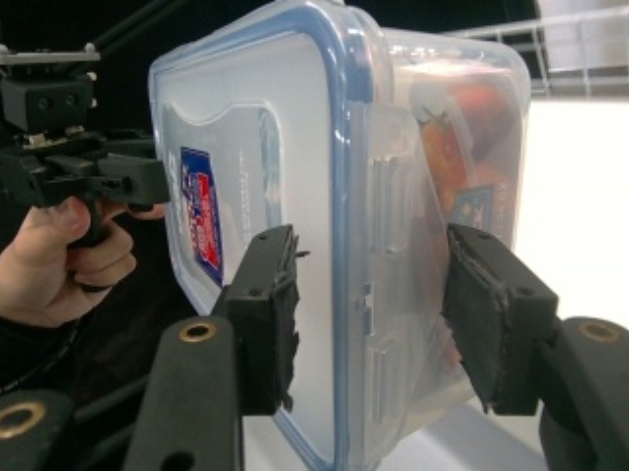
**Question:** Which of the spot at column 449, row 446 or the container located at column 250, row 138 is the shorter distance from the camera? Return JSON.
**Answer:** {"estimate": "container located at column 250, row 138"}

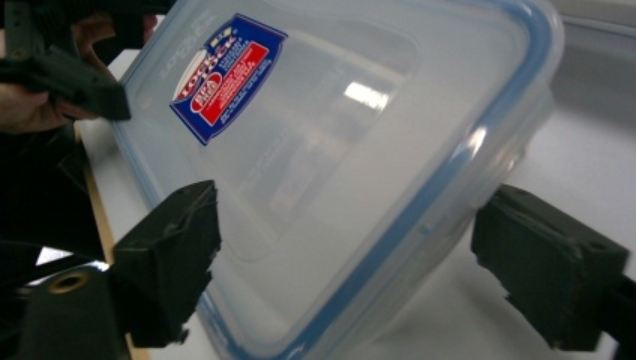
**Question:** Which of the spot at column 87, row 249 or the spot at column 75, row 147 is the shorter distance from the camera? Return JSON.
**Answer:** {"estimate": "spot at column 75, row 147"}

